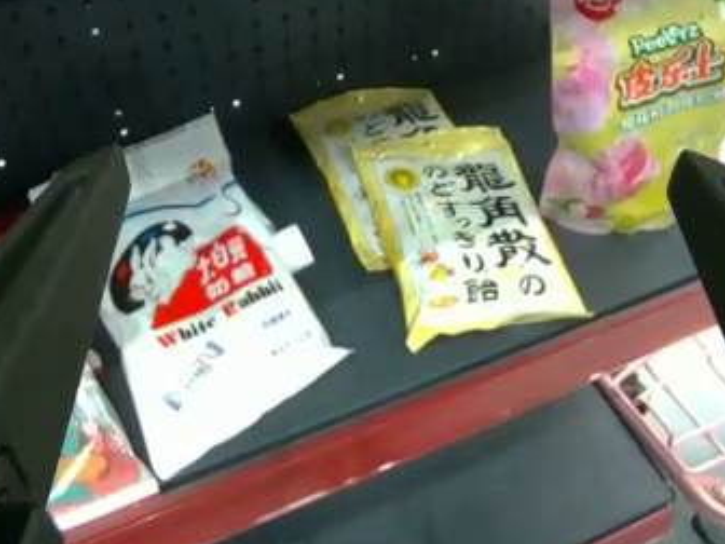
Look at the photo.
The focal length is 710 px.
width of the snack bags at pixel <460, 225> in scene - 124 millimetres
